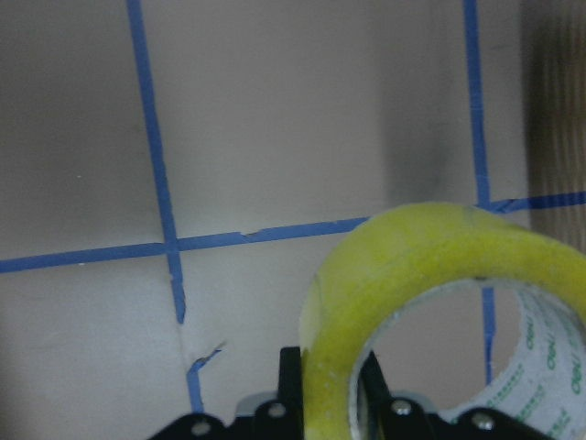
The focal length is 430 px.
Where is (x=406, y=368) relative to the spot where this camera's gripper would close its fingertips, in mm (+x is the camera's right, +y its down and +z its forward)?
(79, 61, 184)

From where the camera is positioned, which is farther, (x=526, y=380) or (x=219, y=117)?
(x=219, y=117)

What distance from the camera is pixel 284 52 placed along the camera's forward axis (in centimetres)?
30.7

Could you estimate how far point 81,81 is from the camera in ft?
1.011

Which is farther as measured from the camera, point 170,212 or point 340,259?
point 170,212

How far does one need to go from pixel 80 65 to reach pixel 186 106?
8.1 cm

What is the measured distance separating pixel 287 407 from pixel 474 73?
0.286m

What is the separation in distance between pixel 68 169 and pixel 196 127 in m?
0.101

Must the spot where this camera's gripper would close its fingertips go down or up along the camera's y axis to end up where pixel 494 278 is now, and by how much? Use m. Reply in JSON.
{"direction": "up", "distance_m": 0.042}

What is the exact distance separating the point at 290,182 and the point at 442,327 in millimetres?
167

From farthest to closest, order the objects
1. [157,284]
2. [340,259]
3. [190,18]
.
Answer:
[157,284]
[190,18]
[340,259]

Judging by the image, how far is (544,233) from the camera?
13.00 inches

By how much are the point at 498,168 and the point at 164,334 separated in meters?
0.289

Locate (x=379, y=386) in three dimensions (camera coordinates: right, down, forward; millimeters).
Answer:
(26, 50, 128)

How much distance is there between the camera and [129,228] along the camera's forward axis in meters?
0.324

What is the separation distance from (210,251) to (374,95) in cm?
17.0

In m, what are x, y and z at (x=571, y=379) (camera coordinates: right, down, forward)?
(0.094, 0.053, 0.142)

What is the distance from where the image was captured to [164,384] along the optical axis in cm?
34.4

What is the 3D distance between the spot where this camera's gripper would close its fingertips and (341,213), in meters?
0.178

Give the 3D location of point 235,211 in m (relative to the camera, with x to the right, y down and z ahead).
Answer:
(-0.044, -0.008, 0.324)

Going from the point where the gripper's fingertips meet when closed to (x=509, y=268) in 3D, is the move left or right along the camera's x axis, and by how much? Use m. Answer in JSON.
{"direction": "right", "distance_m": 0.048}

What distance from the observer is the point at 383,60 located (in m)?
0.309

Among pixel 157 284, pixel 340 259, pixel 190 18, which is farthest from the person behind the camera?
pixel 157 284

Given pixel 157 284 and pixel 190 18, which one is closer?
pixel 190 18

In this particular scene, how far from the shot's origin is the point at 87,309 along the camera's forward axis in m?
0.334

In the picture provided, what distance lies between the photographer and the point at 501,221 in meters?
0.137

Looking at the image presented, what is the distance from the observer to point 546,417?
148 mm
